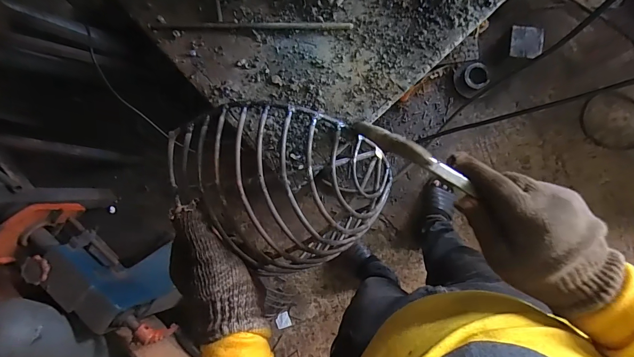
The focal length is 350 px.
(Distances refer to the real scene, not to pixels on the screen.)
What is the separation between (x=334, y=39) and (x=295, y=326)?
1121 millimetres

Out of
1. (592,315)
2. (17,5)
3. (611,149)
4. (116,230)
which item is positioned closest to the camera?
(592,315)

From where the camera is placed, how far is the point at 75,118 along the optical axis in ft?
4.422

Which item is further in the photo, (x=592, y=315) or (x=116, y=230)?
(x=116, y=230)

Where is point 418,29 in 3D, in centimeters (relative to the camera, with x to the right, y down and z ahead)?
(9.8, -14.4, 33.3)

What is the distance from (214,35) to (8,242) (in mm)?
904

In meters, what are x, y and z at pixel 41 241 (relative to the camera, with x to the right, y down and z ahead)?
(-0.749, 0.170, 0.940)

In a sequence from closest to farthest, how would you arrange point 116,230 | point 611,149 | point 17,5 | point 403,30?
1. point 403,30
2. point 17,5
3. point 611,149
4. point 116,230

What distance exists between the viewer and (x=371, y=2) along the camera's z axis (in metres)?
0.341

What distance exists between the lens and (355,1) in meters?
0.343

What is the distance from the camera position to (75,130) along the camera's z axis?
55.06 inches

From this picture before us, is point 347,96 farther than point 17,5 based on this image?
No

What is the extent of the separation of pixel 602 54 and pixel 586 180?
426mm

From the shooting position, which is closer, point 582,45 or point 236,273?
point 236,273

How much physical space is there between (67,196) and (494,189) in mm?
1247

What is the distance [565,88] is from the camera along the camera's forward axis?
1.187 m

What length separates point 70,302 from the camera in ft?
2.835

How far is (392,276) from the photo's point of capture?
1088 millimetres

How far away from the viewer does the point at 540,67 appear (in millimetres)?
1202

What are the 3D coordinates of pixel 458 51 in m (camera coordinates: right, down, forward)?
(0.428, -0.381, 1.040)

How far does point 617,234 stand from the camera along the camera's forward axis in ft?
3.833

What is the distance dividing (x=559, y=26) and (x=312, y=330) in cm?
137.4

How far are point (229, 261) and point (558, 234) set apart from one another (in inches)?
10.78
